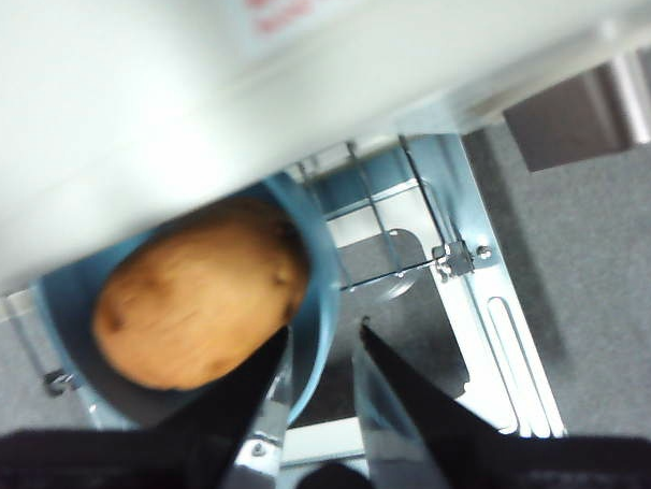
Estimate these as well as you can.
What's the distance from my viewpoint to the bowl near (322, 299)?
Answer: 6.1 inches
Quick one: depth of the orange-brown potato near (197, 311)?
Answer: 5.8 inches
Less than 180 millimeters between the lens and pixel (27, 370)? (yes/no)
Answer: no
